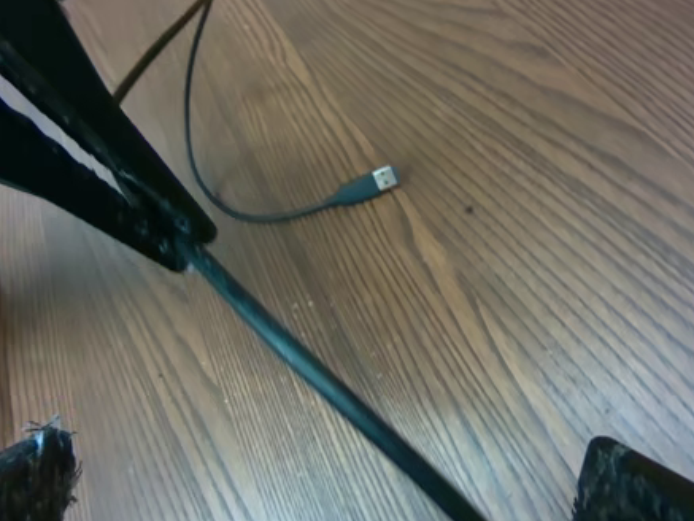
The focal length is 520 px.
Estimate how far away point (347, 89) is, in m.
0.37
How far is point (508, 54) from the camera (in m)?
0.32
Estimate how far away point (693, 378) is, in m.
0.22
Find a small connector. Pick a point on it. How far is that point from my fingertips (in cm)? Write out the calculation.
Where the fingertips would meet: at (331, 460), depth ≈ 9.5 cm
Small connector: at (377, 181), depth ≈ 32.5 cm
Forward = object depth - fingertip depth = 32.5 - 9.5 = 23.0 cm
Right of the fingertips ≈ 2.9 cm
Down from the fingertips ≈ -9.1 cm
Total distance = sqrt(forward^2 + right^2 + down^2) = sqrt(23.0^2 + 2.9^2 + (-9.1)^2) = 24.9 cm
